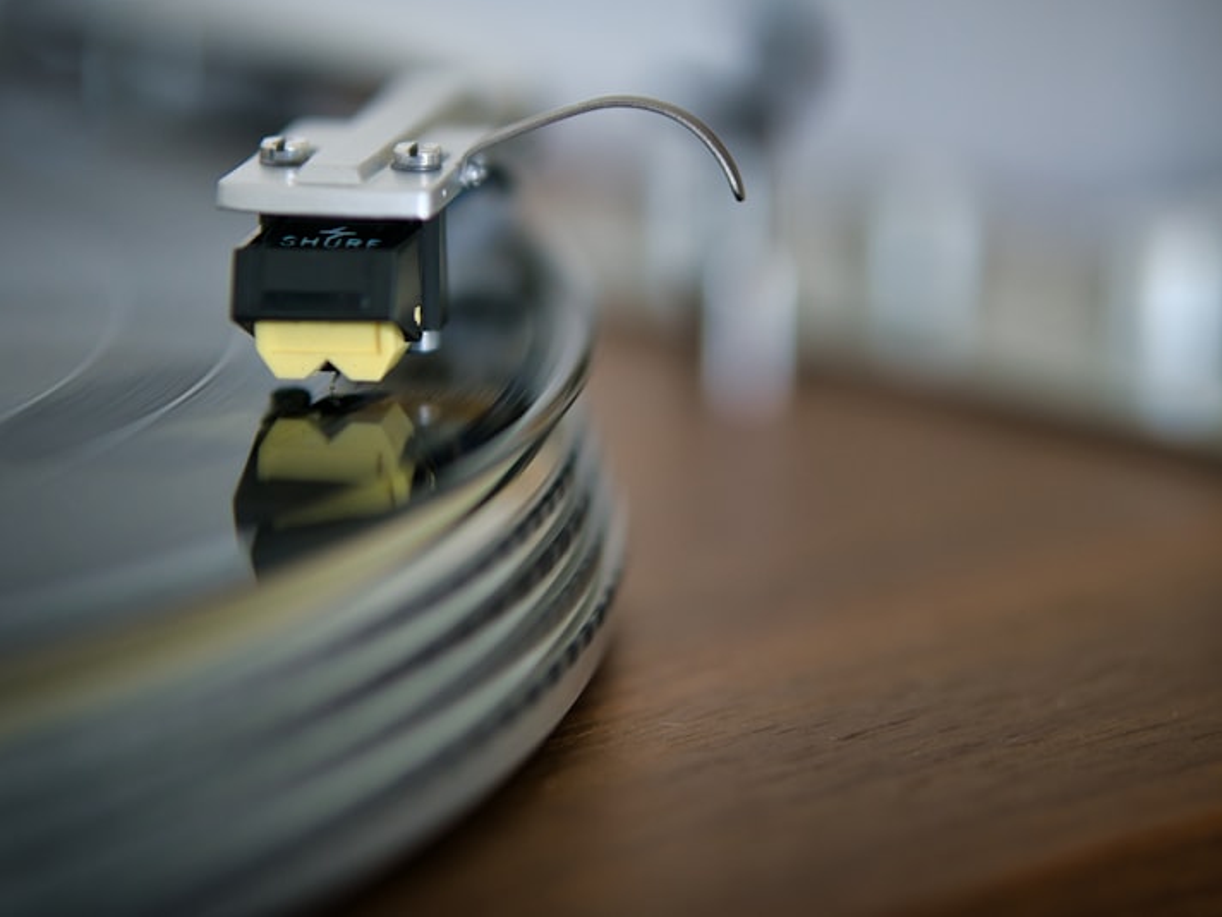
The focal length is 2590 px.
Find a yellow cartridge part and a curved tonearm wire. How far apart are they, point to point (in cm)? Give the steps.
Yellow cartridge part: pixel (330, 347), depth ≈ 22.0 cm
Curved tonearm wire: pixel (620, 105), depth ≈ 21.8 cm
Difference in the image plane ≈ 3.2 cm
Depth difference = 22.0 - 21.8 = 0.2 cm
Distance = √(difference in the image plane² + depth difference²) = √(3.2² + 0.2²) = 3.2 cm
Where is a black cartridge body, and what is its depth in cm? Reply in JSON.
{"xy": [342, 272], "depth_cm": 21.5}
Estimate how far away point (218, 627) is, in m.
0.183
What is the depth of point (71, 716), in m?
0.177
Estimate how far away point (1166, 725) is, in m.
0.221
